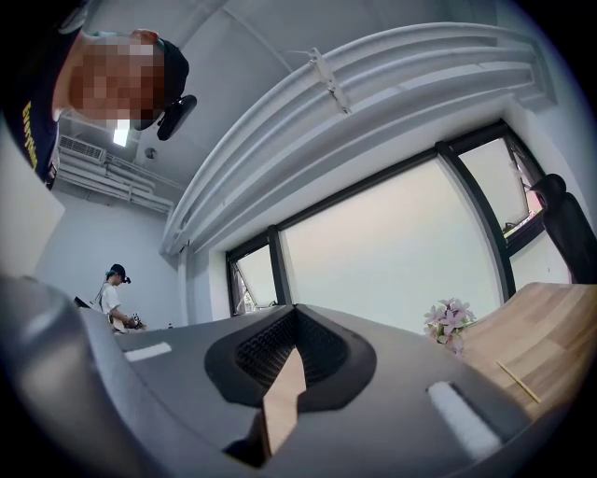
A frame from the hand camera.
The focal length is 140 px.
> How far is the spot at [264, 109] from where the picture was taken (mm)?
595 mm
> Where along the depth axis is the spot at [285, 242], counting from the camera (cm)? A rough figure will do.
143 cm
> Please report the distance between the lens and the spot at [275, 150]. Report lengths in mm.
865 mm
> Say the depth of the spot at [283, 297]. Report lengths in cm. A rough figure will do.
120 cm
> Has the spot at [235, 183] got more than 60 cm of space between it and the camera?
yes
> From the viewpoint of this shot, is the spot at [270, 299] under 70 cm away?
no
